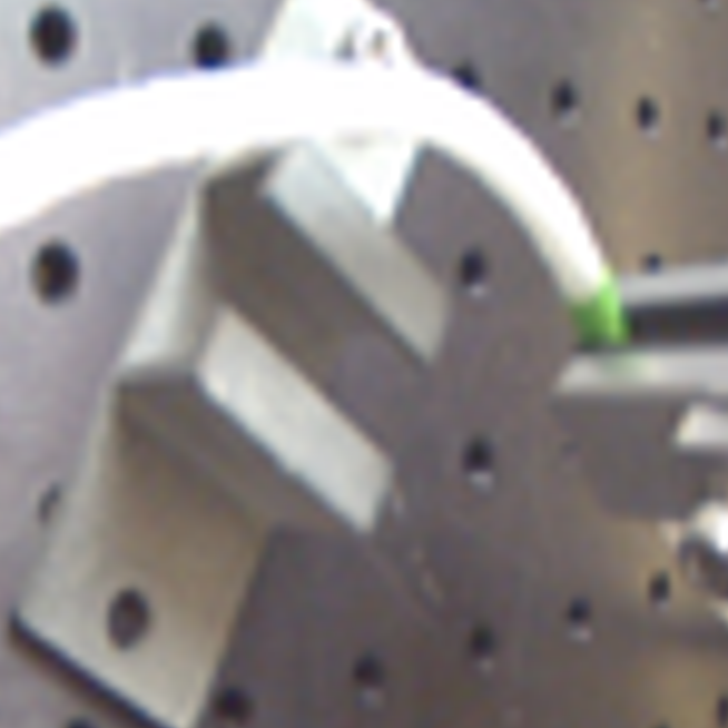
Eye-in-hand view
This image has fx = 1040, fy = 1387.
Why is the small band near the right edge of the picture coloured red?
The small band near the right edge is green, not red.
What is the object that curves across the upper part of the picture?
A thick white cable
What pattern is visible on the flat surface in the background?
The surface has a regular pattern of round, dark holes.
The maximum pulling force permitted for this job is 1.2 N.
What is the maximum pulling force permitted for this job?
1.2 N
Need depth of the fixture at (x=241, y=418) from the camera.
~119 mm
